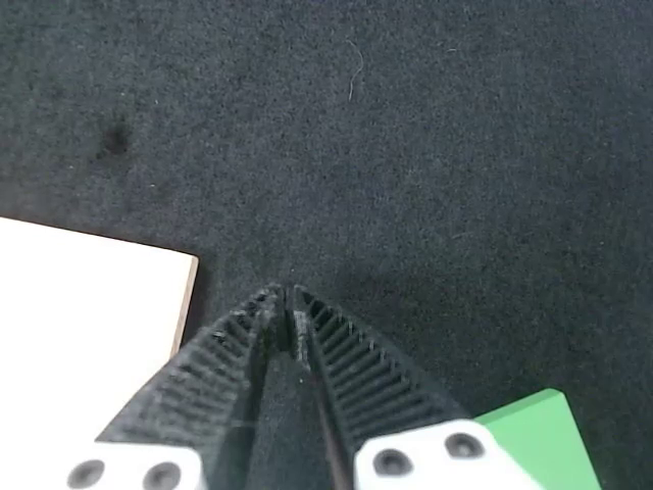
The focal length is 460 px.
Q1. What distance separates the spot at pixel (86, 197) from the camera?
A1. Around 0.151 meters.

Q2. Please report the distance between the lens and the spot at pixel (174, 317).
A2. Around 0.146 meters.

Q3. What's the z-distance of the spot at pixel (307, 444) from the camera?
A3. Around 0.145 meters.

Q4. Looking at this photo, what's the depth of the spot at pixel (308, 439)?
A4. Around 0.145 meters.

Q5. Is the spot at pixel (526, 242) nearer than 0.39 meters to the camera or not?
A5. Yes.

